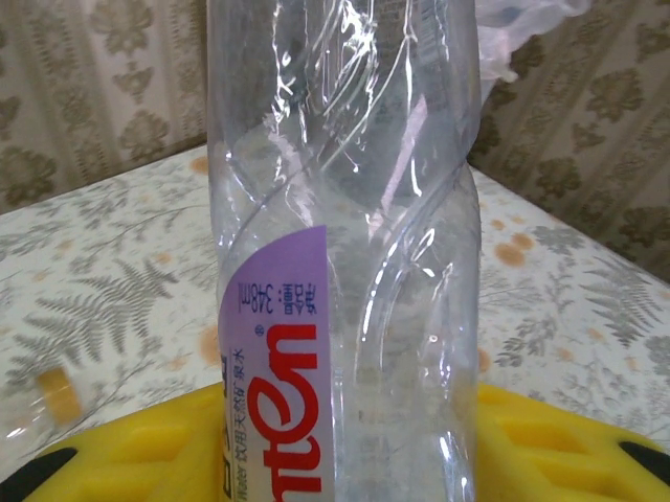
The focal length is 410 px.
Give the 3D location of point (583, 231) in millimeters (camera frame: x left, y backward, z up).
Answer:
(-397, -656, 32)

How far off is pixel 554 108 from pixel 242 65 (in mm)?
648

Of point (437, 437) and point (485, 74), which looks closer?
point (437, 437)

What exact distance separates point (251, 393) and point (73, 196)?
49.7 cm

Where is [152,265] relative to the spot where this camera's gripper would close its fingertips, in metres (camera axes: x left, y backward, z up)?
(0.190, -0.317, 0.021)

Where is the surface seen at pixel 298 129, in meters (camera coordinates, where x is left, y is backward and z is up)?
(0.007, -0.070, 0.021)

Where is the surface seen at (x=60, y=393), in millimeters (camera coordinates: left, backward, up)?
(190, -275, -97)

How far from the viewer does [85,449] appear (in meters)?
0.065

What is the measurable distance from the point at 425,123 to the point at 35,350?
38.5cm

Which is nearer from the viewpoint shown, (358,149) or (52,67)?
(358,149)

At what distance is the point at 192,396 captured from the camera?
0.083 m

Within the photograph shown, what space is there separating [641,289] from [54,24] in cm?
72.3

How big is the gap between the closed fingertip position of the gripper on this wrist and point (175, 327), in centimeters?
31.6

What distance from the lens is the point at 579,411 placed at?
38.6 cm

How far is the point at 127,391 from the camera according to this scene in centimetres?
32.4

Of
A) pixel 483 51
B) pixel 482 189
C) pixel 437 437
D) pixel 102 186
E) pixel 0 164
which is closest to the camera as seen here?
pixel 437 437

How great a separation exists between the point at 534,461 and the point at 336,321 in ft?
0.117

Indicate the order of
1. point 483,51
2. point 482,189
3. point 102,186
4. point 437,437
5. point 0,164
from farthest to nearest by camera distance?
point 482,189 → point 102,186 → point 0,164 → point 483,51 → point 437,437

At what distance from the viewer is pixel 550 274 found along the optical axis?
512 mm

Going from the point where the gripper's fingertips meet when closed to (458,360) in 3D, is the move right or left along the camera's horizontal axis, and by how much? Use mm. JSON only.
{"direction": "right", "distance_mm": 18}

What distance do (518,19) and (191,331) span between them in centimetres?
40.9

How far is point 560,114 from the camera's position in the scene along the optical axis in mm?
596

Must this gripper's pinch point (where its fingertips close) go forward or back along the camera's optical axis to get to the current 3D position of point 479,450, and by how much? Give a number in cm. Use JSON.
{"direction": "back", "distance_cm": 2.2}

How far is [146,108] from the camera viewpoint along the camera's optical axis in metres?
0.497

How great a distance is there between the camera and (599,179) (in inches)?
23.79

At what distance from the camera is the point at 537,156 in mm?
647

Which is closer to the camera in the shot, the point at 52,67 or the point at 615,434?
the point at 615,434
